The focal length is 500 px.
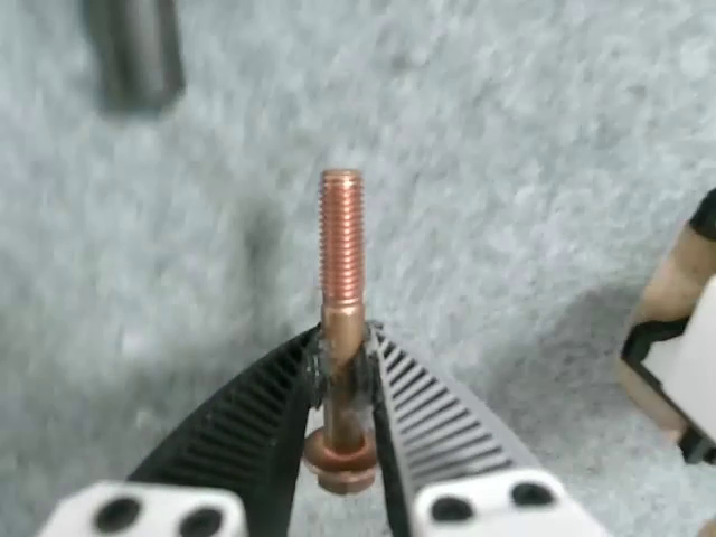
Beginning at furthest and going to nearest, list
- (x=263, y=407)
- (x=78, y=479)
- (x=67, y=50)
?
(x=78, y=479)
(x=67, y=50)
(x=263, y=407)

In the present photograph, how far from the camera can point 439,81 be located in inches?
5.21

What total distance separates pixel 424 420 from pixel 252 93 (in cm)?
9.0

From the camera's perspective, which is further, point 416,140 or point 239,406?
point 416,140

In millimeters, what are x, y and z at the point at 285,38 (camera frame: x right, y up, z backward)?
(-18, 57, -125)

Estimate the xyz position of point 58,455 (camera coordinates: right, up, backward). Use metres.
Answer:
(-0.104, -0.065, -0.176)

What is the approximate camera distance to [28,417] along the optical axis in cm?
16.8

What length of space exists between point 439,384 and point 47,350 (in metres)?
0.125

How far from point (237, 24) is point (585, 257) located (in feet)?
0.395

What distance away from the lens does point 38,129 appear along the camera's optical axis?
0.424ft

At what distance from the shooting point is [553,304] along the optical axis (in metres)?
0.165

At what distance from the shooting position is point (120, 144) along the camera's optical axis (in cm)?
13.3

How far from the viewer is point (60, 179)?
0.444ft

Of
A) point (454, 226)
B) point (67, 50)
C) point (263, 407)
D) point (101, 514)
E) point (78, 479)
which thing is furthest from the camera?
point (78, 479)

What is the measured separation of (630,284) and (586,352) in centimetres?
2.7

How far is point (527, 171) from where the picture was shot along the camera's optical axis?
5.72 inches

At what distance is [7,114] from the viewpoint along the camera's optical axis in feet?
0.417

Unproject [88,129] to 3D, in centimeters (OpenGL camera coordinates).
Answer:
(-6.9, 3.6, -13.0)

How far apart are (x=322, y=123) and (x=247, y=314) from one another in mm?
63

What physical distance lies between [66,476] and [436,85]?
18.1 centimetres

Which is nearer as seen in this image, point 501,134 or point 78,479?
point 501,134

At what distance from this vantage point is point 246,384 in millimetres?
108
